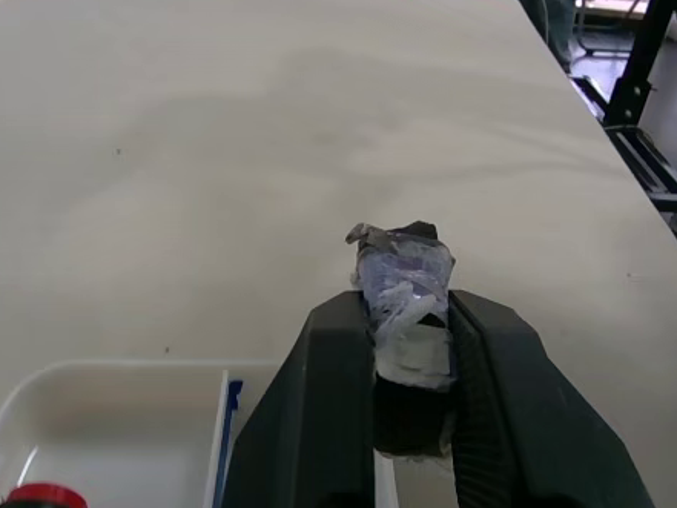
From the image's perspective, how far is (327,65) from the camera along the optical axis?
1.184ft

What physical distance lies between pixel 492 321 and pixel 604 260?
150mm

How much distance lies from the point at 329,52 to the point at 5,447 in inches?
11.97

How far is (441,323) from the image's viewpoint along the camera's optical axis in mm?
89

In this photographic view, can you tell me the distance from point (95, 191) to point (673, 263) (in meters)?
0.216

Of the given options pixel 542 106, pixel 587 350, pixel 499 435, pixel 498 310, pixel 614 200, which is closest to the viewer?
pixel 499 435

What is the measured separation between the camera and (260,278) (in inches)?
7.59

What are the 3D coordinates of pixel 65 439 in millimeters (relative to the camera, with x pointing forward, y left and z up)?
(140, 63, -43)

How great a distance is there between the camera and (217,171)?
250 mm

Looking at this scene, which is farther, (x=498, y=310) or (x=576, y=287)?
(x=576, y=287)

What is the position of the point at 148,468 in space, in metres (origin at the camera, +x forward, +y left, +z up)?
(0.134, 0.042, -0.048)

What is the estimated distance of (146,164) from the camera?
251 millimetres

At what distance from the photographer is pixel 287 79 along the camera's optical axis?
33.9cm

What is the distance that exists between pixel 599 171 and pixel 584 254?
0.073 metres

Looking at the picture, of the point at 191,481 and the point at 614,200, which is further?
the point at 614,200

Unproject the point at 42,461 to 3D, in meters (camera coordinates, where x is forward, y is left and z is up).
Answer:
(0.137, 0.067, -0.047)

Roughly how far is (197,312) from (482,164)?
148 mm

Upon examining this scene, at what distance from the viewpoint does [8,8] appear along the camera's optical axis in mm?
422

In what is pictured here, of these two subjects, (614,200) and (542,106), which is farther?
(542,106)

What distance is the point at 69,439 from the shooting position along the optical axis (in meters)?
0.140

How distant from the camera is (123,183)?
239 millimetres

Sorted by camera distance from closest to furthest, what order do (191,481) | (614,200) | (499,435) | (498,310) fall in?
(499,435) < (498,310) < (191,481) < (614,200)

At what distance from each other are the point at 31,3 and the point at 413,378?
458mm
